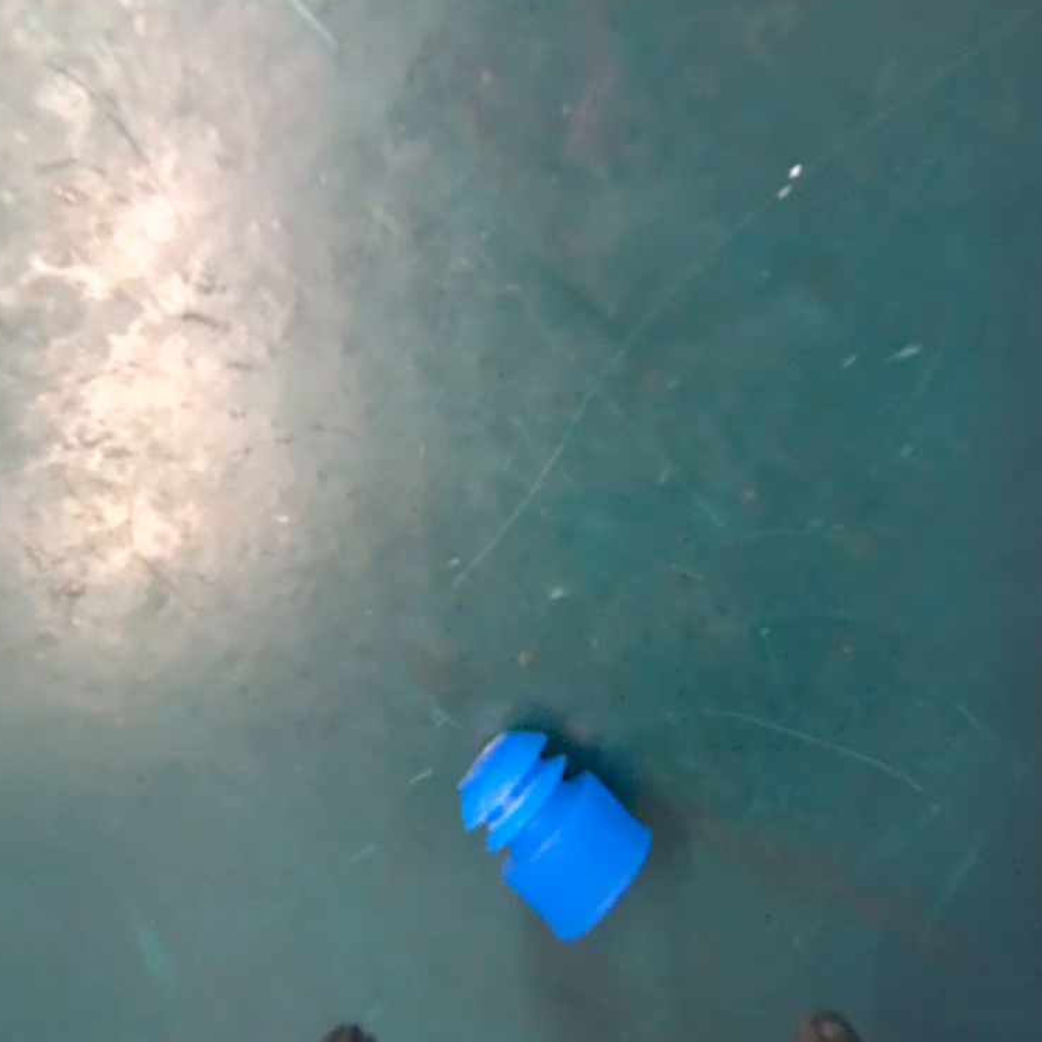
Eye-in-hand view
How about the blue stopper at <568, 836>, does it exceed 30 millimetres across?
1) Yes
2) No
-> 2
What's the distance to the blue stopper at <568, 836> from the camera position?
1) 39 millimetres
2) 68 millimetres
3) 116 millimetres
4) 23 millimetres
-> 3
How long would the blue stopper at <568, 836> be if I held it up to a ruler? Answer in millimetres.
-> 24 millimetres
